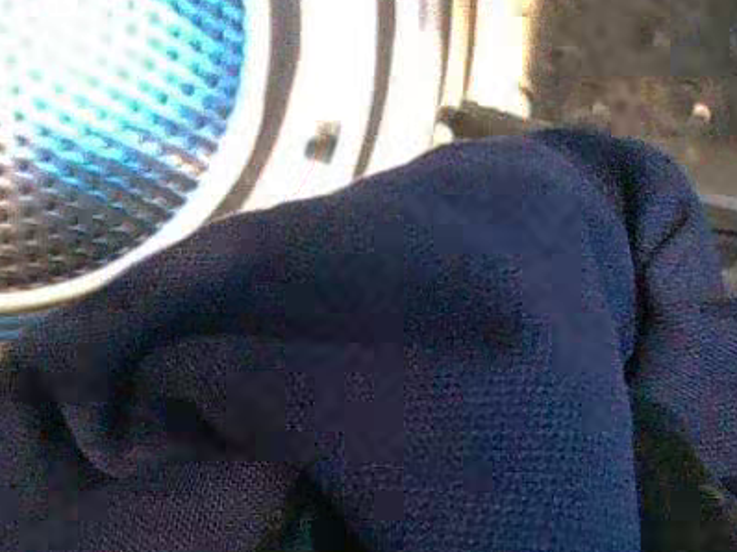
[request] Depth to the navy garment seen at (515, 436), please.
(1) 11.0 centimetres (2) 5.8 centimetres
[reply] (2)
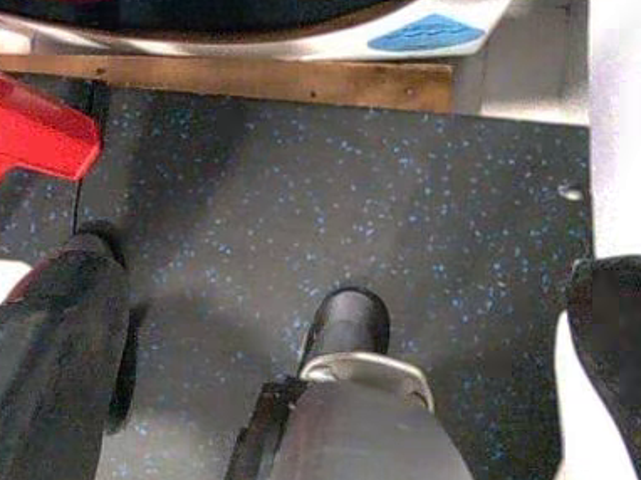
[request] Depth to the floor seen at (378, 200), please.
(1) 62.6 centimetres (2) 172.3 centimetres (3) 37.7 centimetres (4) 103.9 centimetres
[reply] (1)
